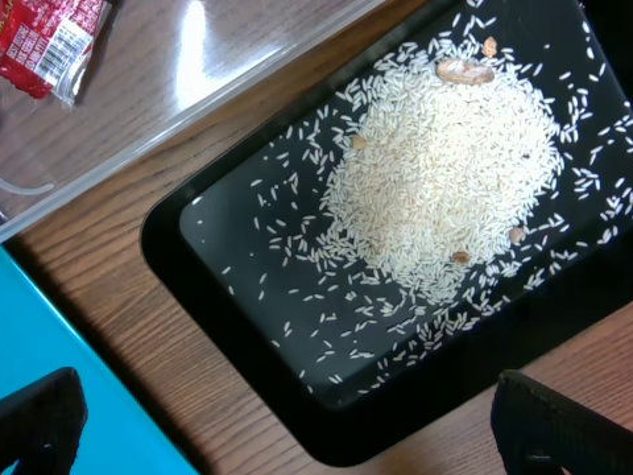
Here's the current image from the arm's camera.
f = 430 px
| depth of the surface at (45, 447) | 3.1 inches. |
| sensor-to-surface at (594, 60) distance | 9.6 inches. |
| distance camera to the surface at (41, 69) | 8.2 inches. |
